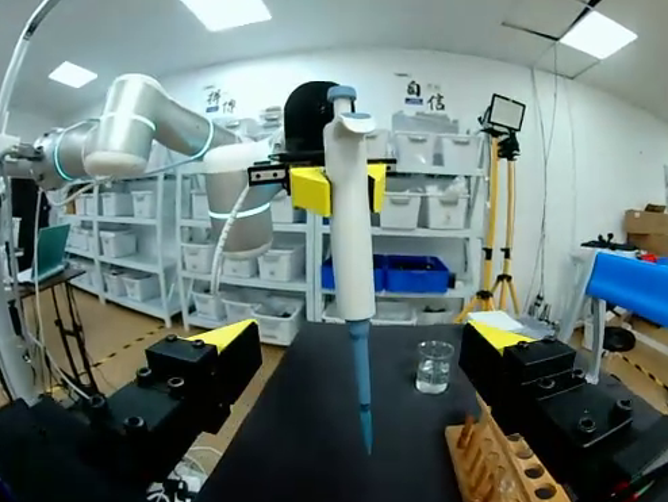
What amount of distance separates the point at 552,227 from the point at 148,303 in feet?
13.149

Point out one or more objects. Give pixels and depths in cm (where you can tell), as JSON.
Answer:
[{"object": "pipette", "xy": [346, 233], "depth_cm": 16.2}, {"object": "beaker", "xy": [433, 366]}]

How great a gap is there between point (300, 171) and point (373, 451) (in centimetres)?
36.4

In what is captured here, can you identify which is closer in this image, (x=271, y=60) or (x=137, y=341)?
(x=137, y=341)

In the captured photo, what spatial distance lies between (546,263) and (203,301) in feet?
10.315

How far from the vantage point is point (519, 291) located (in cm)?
224.1

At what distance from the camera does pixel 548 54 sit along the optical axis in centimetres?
160.7

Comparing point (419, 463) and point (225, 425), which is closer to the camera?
point (419, 463)

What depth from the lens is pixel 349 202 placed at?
15.8 centimetres

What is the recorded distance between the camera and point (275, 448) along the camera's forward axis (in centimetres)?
32.3

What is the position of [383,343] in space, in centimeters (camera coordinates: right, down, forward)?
(11.6, 22.7, 66.7)

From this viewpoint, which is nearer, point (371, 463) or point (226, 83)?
point (371, 463)

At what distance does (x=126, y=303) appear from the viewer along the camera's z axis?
7.728 feet

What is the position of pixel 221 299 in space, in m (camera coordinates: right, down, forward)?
(-0.949, 0.418, 2.245)

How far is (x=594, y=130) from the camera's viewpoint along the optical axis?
1882 millimetres

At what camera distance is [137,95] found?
36.1 cm

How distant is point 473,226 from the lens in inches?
83.65

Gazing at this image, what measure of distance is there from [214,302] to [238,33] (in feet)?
7.754
